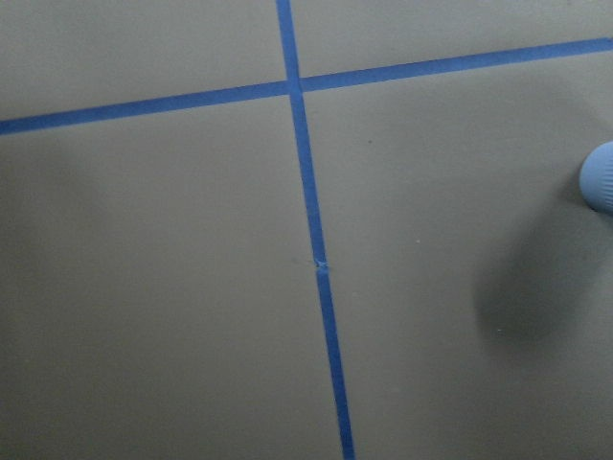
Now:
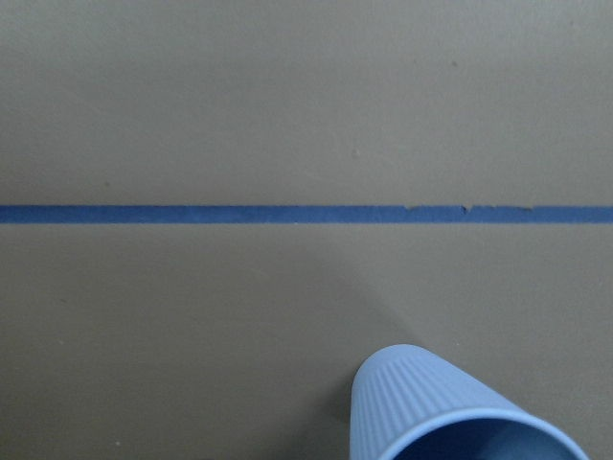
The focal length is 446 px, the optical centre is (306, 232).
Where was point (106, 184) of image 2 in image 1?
[393, 49]
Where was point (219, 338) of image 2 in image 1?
[483, 154]
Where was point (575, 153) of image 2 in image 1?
out of view
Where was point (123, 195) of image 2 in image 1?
[405, 56]
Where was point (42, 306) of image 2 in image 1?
[355, 147]
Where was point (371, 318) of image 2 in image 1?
[588, 125]
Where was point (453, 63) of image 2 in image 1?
out of view
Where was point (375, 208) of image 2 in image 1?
[586, 42]
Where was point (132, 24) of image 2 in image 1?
out of view
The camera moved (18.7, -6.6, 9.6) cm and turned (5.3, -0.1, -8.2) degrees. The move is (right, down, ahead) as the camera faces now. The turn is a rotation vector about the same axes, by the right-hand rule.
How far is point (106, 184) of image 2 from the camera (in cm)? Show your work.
Match in image 1: (393, 49)
Lens distortion: small
With the camera's turn undone = (393, 49) rotated by (-5.3, 0.1, 8.2) degrees = (413, 109)
Disparity in x = 413 − 106 = 307 px
Pixels from centre = 413 − 306 = 107 px
Depth = (focal length × move right − pixels from centre × move ahead) ÷ disparity = (446 × 18.7 − 107 × 9.6) ÷ 307 = (8340.2 − 1027.2) ÷ 307 = 7313 ÷ 307 = 23.8 cm
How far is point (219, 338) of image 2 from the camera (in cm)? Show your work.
Match in image 1: (483, 154)
Lens distortion: small
With the camera's turn undone = (483, 154) rotated by (-5.3, 0.1, 8.2) degrees = (489, 222)
Disparity in x = 489 − 219 = 270 px
Pixels from centre = 489 − 306 = 183 px
Depth = (focal length × move right − pixels from centre × move ahead) ÷ disparity = (446 × 18.7 − 183 × 9.6) ÷ 270 = (8340.2 − 1756.8) ÷ 270 = 6583.4 ÷ 270 = 24.4 cm
